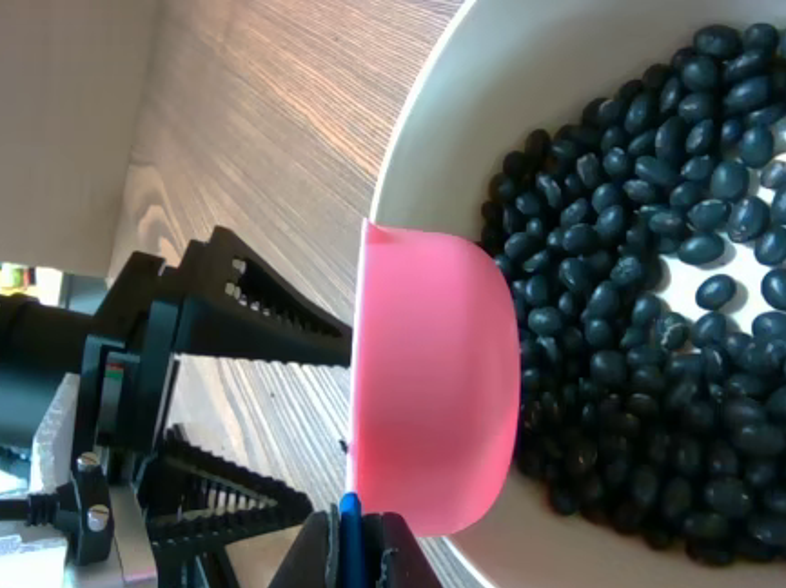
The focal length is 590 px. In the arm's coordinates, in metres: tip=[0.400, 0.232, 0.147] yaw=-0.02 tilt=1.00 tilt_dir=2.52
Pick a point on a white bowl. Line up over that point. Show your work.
White bowl: pixel (532, 55)
Going straight down, the gripper lands at: (658, 474)
Gap right in the image: about -0.021 m
Gap up in the image: about 0.117 m
Image right, in the arm's axes = (cos(yaw), sin(yaw)) = (cos(-0.02), sin(-0.02)) = (1.000, -0.020)
Image up, in the arm's axes = (-sin(yaw), cos(yaw)) = (0.020, 1.000)
Move = gap right * image right + gap up * image up = -0.021 * (1.000, -0.020) + 0.117 * (0.020, 1.000) = (-0.019, 0.117) m
Goal = tip + move = (0.400, 0.232) + (-0.019, 0.117) = (0.381, 0.349) m
Length of the move = sqrt((-0.019)^2 + 0.117^2) = 0.119 m
Lined up before moving (within 0.02 m)? 0.119 >= 0.02, so no
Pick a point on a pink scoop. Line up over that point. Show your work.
Pink scoop: pixel (434, 333)
Going straight down, the gripper lands at: (658, 474)
Gap right in the image: about -0.011 m
Gap up in the image: about 0.035 m
Image right, in the arm's axes = (cos(yaw), sin(yaw)) = (cos(-0.02), sin(-0.02)) = (1.000, -0.020)
Image up, in the arm's axes = (-sin(yaw), cos(yaw)) = (0.020, 1.000)
Move = gap right * image right + gap up * image up = -0.011 * (1.000, -0.020) + 0.035 * (0.020, 1.000) = (-0.010, 0.035) m
Goal = tip + move = (0.400, 0.232) + (-0.010, 0.035) = (0.390, 0.267) m
Length of the move = sqrt((-0.010)^2 + 0.035^2) = 0.036 m
Lined up before moving (within 0.02 m)? 0.036 >= 0.02, so no
